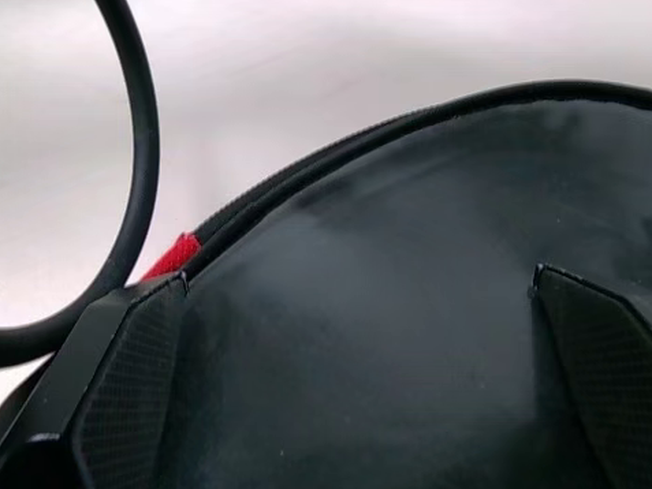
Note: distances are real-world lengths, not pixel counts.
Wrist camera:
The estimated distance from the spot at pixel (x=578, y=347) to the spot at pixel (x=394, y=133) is 6 centimeters.
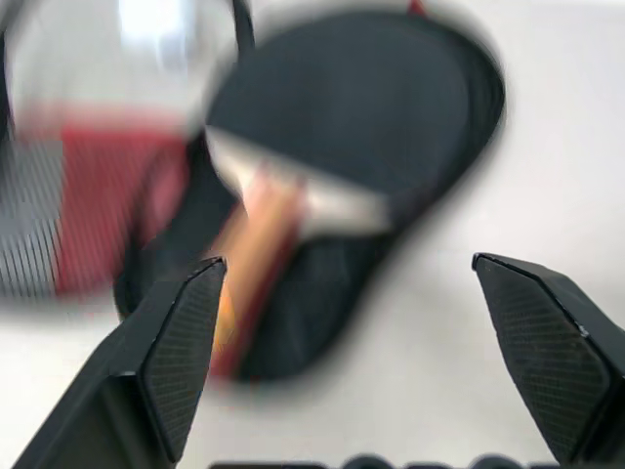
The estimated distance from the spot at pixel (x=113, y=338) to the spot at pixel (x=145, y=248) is 16 centimeters.
